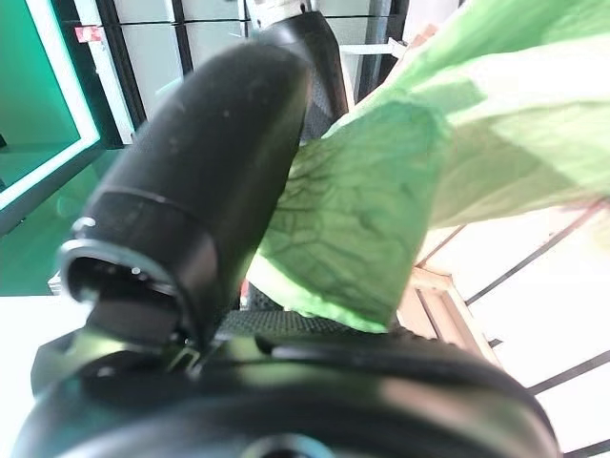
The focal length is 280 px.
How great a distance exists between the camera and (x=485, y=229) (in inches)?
16.42

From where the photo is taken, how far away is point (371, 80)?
4.808ft

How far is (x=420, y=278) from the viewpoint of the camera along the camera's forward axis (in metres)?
0.40
